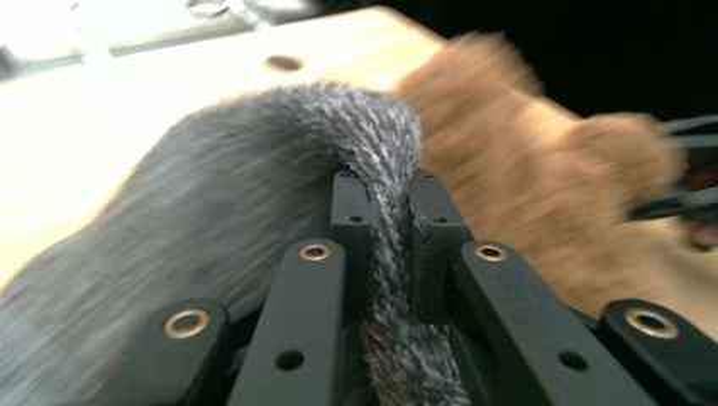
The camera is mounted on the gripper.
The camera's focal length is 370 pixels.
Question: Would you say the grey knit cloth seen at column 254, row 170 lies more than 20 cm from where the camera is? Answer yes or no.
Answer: no

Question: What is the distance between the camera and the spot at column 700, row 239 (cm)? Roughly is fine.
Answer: 28 cm from the camera.

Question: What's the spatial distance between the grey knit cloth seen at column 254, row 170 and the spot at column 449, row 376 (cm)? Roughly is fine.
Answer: They're about 8 cm apart.

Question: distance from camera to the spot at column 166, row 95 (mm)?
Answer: Around 374 mm.

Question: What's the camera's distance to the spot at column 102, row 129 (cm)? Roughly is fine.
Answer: 33 cm from the camera.

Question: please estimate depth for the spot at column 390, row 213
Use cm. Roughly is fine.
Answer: The depth is 10 cm.

